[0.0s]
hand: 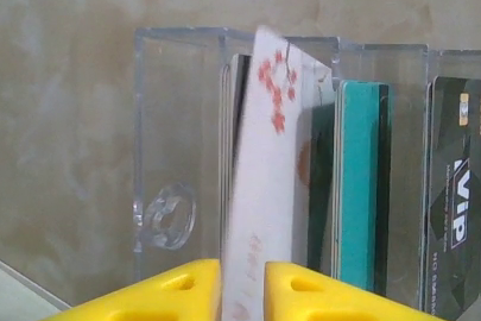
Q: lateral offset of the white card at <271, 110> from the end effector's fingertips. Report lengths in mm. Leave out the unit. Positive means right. +7
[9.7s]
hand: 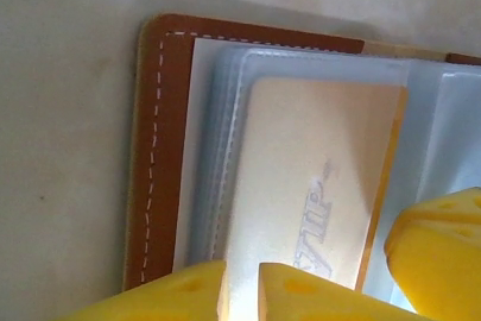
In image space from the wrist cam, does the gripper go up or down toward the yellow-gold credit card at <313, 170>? up
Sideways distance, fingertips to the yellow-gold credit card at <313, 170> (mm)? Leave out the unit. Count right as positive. +15
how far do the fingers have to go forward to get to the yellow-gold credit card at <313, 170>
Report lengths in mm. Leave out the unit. 19
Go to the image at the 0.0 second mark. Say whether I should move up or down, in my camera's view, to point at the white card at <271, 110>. up
